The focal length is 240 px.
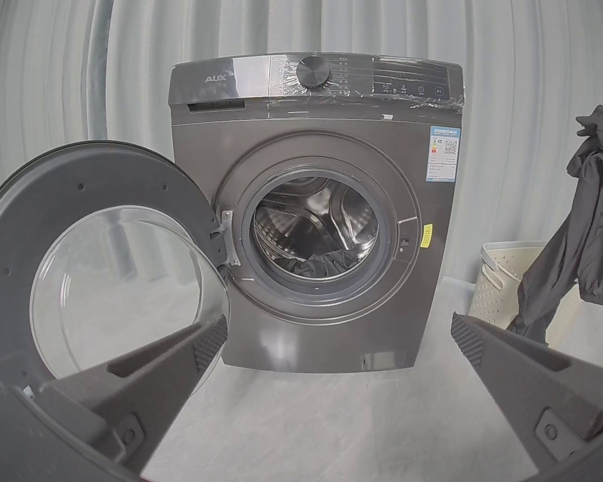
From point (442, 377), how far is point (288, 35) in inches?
50.79

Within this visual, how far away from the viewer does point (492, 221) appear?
2.750 feet

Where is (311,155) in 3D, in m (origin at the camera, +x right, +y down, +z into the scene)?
(0.016, -0.163, 0.436)

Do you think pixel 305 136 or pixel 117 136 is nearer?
pixel 305 136

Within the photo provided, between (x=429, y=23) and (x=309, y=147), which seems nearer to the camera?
(x=309, y=147)

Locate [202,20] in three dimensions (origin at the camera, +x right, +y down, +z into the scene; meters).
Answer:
(-0.414, -0.803, 0.643)

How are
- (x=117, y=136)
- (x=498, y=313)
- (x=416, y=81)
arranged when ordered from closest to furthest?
1. (x=416, y=81)
2. (x=498, y=313)
3. (x=117, y=136)

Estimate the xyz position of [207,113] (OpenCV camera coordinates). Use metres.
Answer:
(-0.190, -0.239, 0.411)

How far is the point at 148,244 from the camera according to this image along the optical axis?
3.553ft

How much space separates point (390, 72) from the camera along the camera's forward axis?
34.0cm

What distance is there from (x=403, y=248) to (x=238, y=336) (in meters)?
0.499

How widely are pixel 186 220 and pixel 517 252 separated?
1.010 meters

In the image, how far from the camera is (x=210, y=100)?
390mm

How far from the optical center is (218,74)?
37.5cm

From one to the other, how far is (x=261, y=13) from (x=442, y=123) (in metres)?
0.819

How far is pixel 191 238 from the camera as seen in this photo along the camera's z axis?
0.420m

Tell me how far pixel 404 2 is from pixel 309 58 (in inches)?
24.83

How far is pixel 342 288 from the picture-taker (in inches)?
22.46

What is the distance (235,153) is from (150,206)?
19.2 cm

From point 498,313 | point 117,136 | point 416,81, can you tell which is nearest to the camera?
point 416,81

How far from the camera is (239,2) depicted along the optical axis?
60.4 cm

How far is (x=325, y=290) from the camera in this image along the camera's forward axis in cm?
59.3

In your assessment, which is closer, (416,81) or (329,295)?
(416,81)
